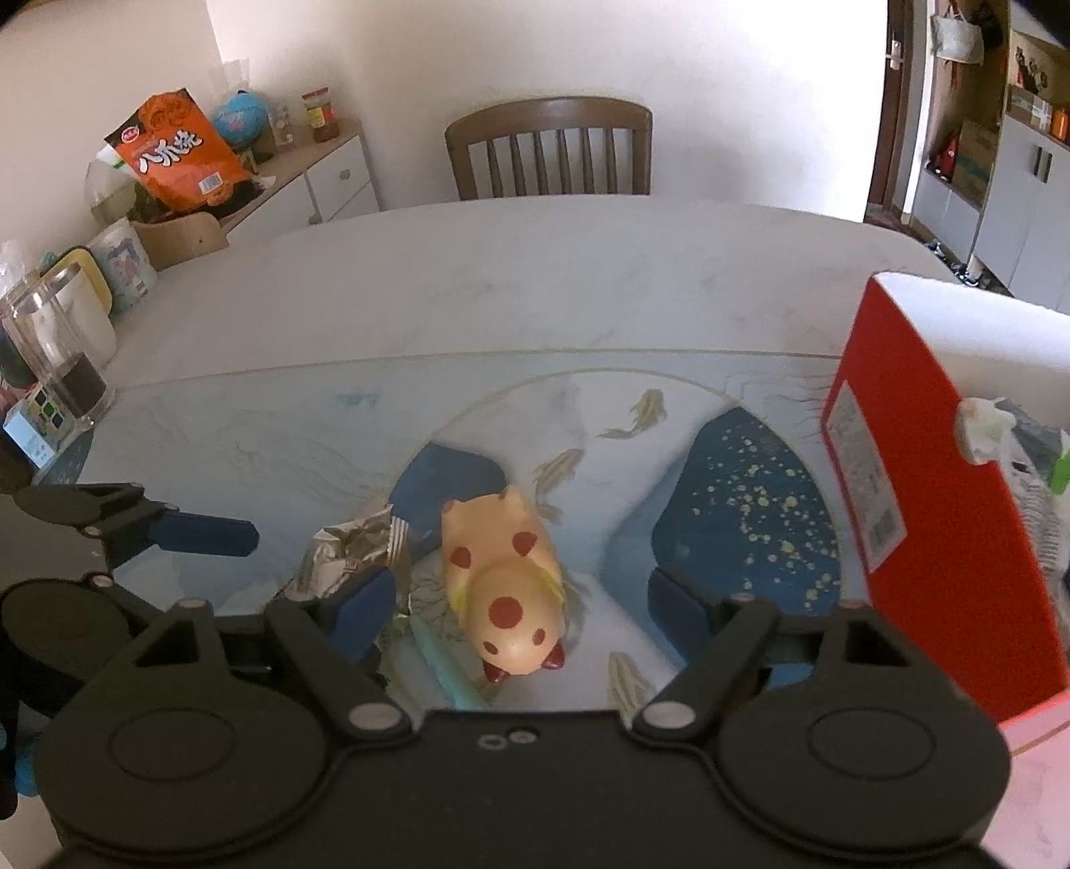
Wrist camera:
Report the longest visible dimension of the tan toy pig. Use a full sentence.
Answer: A ruler laid along the tan toy pig would read about 0.075 metres.
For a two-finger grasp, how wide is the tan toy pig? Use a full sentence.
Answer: To fit around the tan toy pig, the fingers should spread 0.046 metres.
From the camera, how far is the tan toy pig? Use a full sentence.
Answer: In camera coordinates, the tan toy pig has a depth of 0.192 metres.
